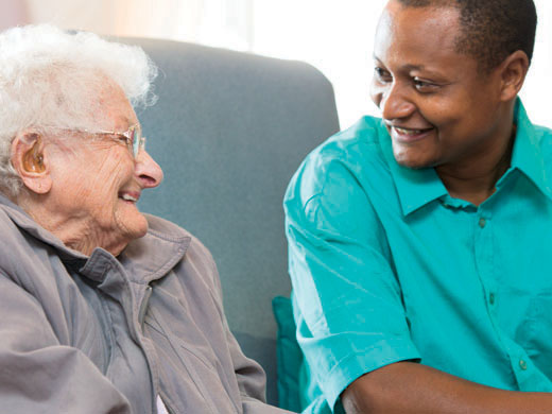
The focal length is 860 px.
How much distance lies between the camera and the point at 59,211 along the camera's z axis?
124 cm

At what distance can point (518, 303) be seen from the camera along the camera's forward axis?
5.03 feet

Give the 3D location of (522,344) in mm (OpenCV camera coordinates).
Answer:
(443, 247, 1536)

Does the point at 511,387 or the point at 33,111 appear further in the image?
the point at 511,387

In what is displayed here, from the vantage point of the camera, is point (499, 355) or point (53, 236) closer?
point (53, 236)

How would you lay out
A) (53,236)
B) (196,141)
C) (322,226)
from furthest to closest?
(196,141), (322,226), (53,236)

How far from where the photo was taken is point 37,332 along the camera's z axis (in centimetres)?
103

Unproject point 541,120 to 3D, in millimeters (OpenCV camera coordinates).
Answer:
(951, -309, 3061)

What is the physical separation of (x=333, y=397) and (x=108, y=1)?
158 centimetres

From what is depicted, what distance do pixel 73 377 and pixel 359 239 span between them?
593 millimetres

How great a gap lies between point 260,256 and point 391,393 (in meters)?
0.60

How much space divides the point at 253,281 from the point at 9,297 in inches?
32.9

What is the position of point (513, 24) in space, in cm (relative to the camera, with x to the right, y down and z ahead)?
(42, -32, 151)

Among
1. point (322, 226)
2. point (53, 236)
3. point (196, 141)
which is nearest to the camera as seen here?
point (53, 236)

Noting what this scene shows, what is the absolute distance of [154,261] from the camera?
4.35 ft

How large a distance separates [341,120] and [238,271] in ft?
3.84

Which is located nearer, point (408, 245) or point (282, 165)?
point (408, 245)

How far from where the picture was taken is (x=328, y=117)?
205cm

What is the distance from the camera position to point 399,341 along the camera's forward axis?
1342 millimetres

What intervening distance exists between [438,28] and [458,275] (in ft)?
1.41

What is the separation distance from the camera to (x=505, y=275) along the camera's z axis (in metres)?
1.54

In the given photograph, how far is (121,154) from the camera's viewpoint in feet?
4.16

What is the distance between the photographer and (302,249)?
1467 mm
